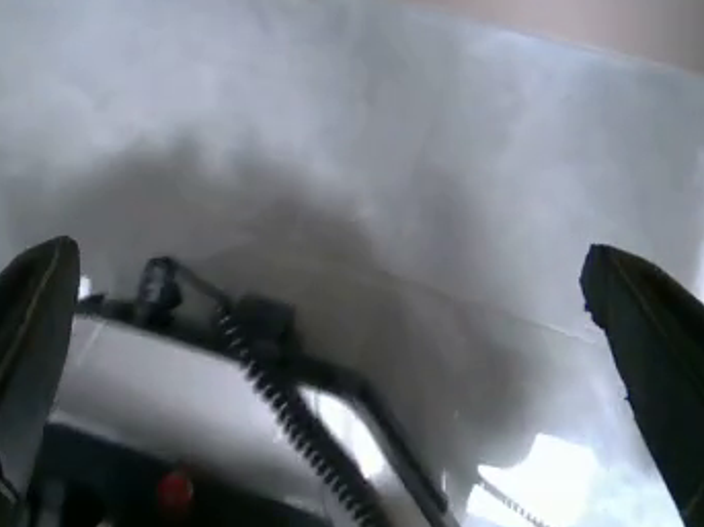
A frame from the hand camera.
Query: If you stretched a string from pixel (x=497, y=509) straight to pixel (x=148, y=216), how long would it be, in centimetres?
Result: It comes to 51.8 cm.
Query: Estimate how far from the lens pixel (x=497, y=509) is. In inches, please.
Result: Approximately 30.2 in.
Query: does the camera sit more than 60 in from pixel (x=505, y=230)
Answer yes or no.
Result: No.
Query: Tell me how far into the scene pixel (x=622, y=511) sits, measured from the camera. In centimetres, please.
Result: Pixel (x=622, y=511) sits about 75.0 cm away.
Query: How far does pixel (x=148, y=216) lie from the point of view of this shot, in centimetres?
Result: Around 76.3 cm.
